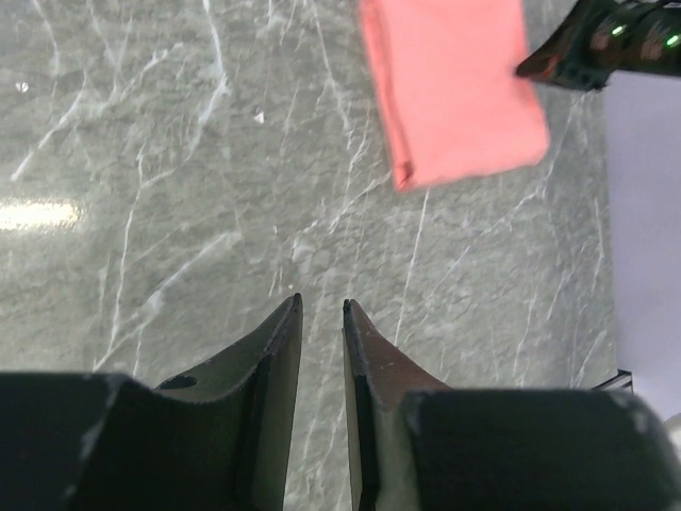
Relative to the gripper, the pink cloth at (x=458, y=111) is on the right.
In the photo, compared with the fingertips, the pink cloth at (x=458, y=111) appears higher.
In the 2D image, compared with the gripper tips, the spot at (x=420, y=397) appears lower.
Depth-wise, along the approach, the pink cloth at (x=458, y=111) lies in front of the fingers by 366 millimeters.
